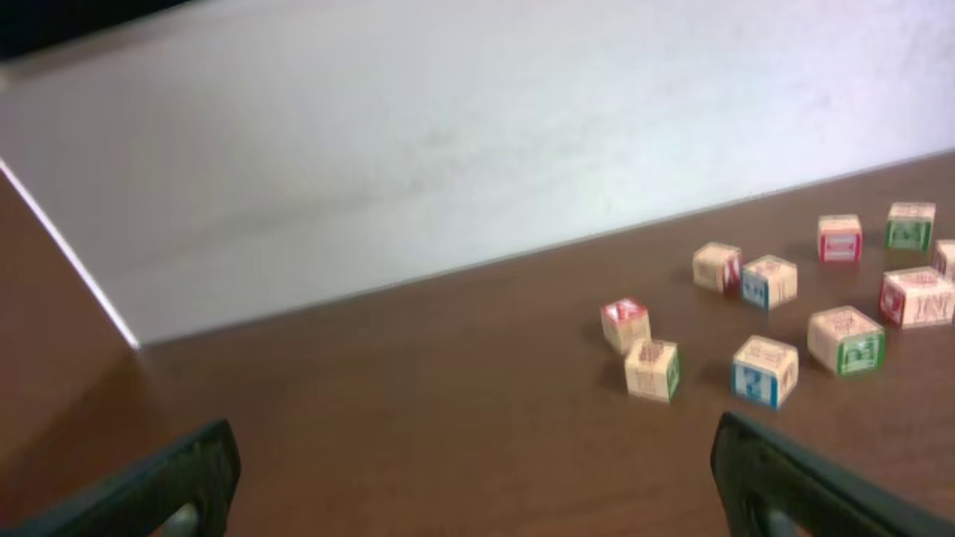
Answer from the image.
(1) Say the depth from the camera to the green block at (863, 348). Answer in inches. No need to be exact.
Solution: 13
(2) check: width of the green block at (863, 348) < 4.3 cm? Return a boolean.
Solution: true
